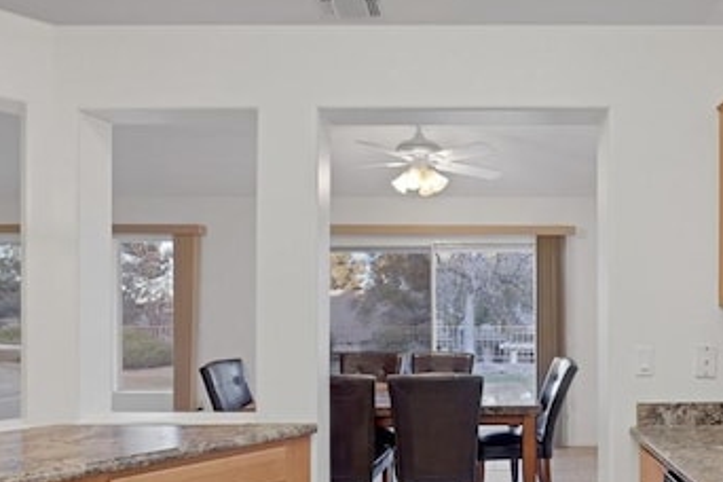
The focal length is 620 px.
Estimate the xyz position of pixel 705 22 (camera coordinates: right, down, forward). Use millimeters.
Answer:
(1781, -1140, 3037)

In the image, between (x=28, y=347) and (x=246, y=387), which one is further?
(x=246, y=387)

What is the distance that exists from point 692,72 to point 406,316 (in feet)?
13.1

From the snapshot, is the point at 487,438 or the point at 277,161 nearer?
the point at 277,161

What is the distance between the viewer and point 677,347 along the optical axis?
2171mm

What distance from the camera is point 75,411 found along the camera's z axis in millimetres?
2609

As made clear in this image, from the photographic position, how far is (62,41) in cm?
274

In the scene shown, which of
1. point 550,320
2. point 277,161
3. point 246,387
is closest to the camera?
point 277,161

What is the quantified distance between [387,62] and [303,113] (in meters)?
0.38

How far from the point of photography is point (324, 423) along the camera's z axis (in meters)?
2.49

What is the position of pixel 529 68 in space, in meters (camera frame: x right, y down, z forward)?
(0.66, -0.67, 2.40)

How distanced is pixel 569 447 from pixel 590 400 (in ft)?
1.58

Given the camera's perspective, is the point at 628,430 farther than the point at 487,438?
No

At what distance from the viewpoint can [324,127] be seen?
2627 millimetres

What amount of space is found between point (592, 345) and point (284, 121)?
3937 mm

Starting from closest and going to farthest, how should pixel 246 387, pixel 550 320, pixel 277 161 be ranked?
pixel 277 161 → pixel 246 387 → pixel 550 320

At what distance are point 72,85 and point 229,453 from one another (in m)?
1.56

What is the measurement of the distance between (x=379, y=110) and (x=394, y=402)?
161 cm

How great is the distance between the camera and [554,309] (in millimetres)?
5434

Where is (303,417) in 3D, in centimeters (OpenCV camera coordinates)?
(-21, 68, 241)

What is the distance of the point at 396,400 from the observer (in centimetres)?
333

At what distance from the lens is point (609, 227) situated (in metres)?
2.30

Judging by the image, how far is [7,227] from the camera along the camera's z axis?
236 inches
